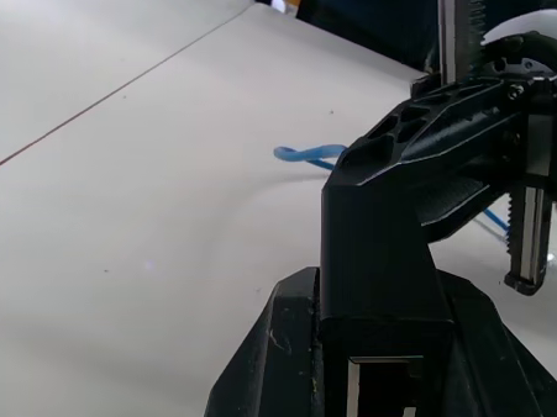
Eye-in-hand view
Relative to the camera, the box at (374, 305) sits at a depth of 0.068m.
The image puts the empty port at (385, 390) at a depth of 0.069m.
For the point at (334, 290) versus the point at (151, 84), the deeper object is the point at (151, 84).
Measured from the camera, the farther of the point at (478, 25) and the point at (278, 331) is the point at (478, 25).
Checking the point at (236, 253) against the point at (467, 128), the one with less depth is the point at (467, 128).
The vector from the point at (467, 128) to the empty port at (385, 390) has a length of 0.082m.
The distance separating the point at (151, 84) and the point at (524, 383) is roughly 0.376m.
